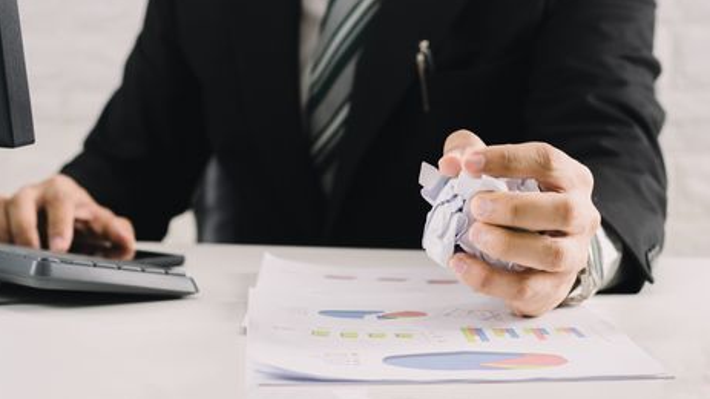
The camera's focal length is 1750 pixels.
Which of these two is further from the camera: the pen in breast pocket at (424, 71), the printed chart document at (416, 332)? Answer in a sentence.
My answer is the pen in breast pocket.
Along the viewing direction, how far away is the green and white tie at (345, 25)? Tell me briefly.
Depth: 173 centimetres.
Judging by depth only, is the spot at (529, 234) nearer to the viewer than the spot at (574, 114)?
yep
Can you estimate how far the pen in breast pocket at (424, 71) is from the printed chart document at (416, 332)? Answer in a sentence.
That's roughly 52 centimetres.
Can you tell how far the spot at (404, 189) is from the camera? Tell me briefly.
About 172 centimetres from the camera.
